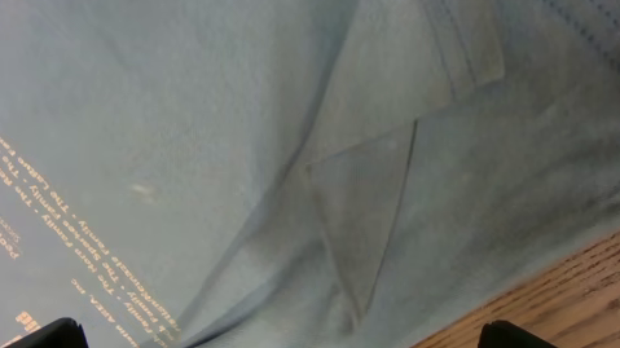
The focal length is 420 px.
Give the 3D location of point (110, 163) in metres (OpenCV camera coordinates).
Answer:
(-0.091, -0.005, 0.186)

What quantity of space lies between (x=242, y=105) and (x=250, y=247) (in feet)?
0.204

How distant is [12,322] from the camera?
247 millimetres

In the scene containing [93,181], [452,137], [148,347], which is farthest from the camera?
[148,347]

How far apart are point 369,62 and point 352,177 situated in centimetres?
4.2

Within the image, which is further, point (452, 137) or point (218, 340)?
point (218, 340)

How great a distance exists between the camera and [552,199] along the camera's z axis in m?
0.142

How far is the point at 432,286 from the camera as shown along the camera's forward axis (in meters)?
0.164

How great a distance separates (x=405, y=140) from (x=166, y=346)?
16.7 centimetres

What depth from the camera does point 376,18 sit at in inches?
5.40

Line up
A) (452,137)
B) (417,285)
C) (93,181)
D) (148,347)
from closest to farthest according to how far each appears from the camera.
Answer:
(452,137), (417,285), (93,181), (148,347)

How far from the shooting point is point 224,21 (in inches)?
5.99

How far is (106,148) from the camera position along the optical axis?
18.4 cm

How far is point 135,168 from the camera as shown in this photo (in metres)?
0.184

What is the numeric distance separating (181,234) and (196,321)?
4.9 cm

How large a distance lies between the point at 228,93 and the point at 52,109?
0.089 meters

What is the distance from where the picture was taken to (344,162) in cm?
15.6

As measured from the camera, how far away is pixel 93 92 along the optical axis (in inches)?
6.93

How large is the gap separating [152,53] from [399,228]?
0.386 ft

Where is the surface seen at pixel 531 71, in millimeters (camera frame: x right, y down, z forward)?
(67, -31, 132)

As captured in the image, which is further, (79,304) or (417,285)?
(79,304)

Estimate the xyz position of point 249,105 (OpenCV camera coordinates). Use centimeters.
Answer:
(-2.4, -2.6, 16.1)

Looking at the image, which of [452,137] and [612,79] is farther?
[452,137]
